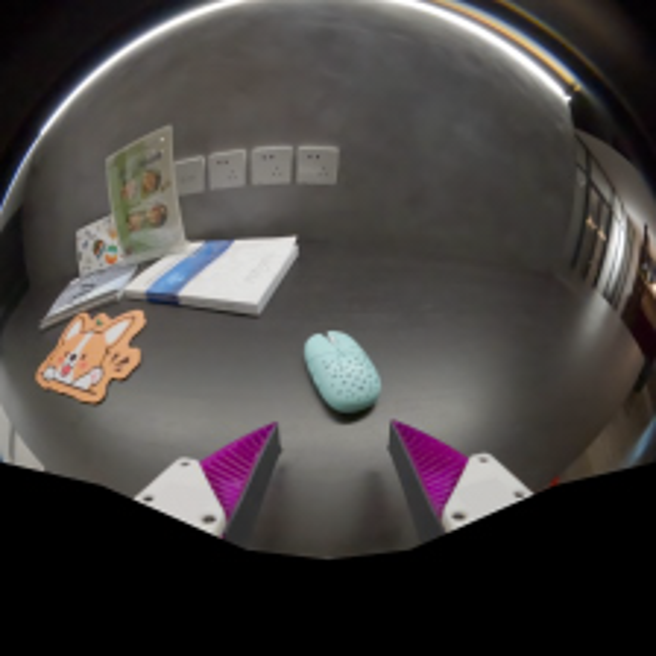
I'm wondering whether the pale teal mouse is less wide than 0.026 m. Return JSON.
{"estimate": false}

